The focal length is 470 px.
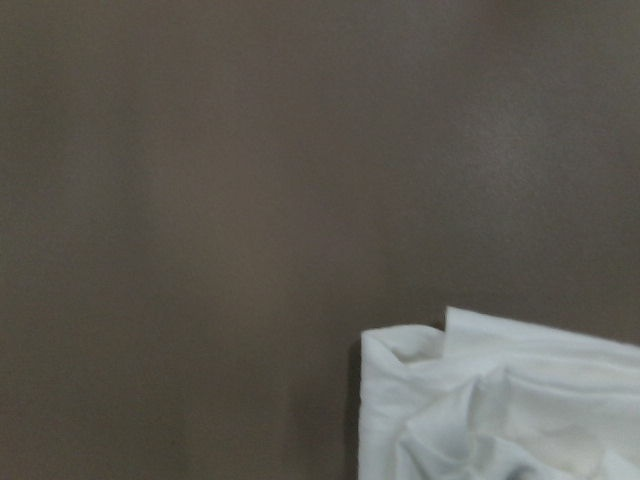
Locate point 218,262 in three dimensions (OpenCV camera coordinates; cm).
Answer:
(-4.1, 0.8, 18.7)

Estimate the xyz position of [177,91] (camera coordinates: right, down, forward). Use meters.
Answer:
(-0.063, -0.067, 0.205)

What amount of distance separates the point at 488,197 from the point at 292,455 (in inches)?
4.96

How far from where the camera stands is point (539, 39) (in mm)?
208

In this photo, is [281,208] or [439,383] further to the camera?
[281,208]

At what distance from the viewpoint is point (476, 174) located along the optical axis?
0.193 metres

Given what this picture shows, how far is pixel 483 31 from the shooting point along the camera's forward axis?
8.22 inches

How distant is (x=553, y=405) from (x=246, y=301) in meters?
0.119

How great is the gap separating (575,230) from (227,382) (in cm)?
15.0

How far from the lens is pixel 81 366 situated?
0.585 feet

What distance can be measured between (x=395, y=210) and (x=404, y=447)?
0.293 feet

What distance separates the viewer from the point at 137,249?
0.189 metres

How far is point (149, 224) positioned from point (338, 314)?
0.281ft

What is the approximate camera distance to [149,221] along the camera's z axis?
0.628 feet

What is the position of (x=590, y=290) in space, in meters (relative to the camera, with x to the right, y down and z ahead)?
(0.105, 0.019, 0.181)

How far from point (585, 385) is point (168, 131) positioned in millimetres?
192

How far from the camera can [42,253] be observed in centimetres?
18.9

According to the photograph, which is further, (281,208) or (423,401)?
(281,208)

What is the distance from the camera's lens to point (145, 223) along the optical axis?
191 millimetres

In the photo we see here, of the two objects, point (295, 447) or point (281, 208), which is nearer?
point (295, 447)

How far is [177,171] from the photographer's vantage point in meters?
0.196
